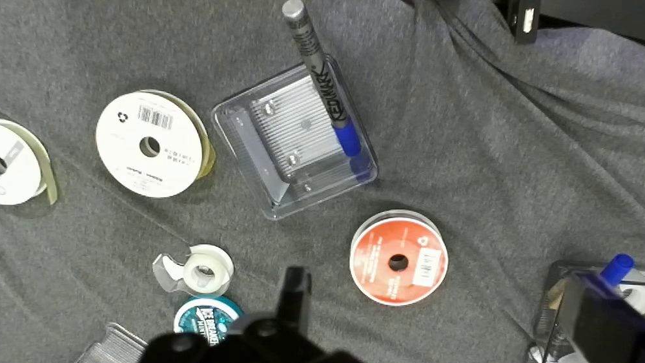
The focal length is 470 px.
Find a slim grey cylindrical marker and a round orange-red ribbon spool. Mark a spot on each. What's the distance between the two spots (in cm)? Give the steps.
Slim grey cylindrical marker: pixel (321, 79), depth ≈ 33.4 cm
Round orange-red ribbon spool: pixel (378, 262), depth ≈ 49.8 cm
Gap across the image ≈ 14.8 cm
Depth gap = 49.8 - 33.4 = 16.4 cm
Total distance = sqrt(gap across the image^2 + depth gap^2) = sqrt(14.8^2 + 16.4^2) = 22.1 cm
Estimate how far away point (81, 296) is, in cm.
54.8
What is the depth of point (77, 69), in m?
0.44
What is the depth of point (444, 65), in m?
0.43
